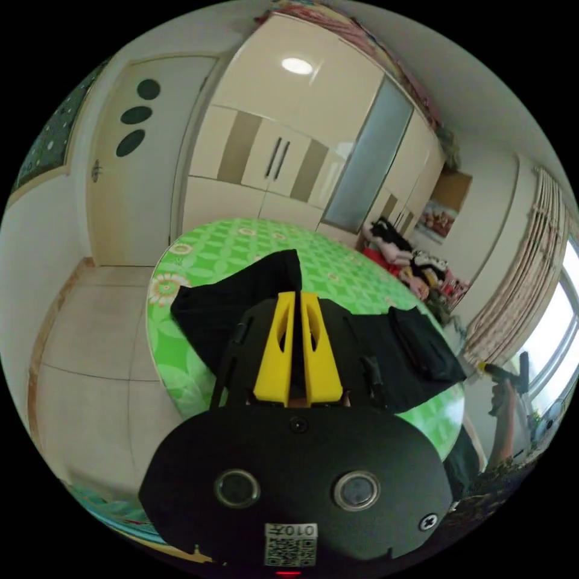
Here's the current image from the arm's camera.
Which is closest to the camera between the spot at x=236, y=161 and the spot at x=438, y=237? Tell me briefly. the spot at x=236, y=161
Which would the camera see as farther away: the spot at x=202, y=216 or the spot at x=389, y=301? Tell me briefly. I think the spot at x=202, y=216.
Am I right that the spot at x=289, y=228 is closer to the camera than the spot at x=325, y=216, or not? yes
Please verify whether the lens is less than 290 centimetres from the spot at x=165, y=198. yes
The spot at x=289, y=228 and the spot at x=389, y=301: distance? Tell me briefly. About 75.9 centimetres, straight-line.
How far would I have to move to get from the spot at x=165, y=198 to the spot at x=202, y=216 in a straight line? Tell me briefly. Estimated: 82.2 centimetres.
